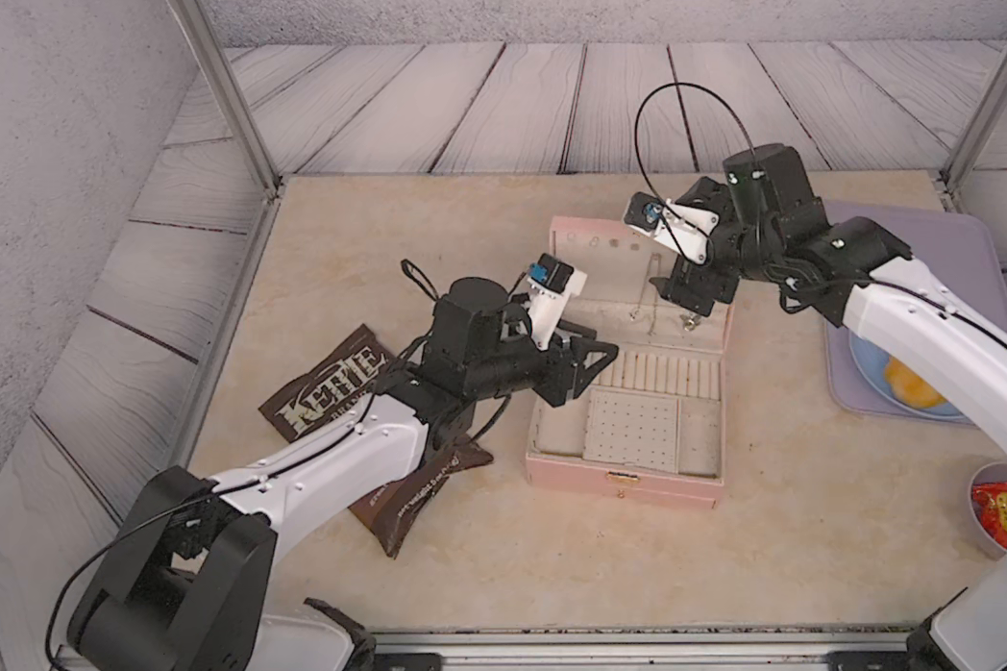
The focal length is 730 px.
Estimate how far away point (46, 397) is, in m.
0.743
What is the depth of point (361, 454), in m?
0.548
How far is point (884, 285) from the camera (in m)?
0.545
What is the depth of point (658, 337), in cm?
93.3
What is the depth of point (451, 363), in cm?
66.3
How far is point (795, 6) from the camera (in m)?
1.033
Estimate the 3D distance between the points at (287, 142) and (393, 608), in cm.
75.2
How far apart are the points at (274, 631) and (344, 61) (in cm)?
79.9
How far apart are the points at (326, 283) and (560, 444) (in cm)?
46.1
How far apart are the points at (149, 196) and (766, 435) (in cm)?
84.3
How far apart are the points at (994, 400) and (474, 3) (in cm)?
81.9
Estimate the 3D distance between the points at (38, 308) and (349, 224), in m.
0.496
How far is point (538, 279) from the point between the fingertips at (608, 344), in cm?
14.1
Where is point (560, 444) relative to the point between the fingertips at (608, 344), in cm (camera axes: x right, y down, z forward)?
-5.5, 12.9, 5.6
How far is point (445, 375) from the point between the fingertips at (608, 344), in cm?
21.7
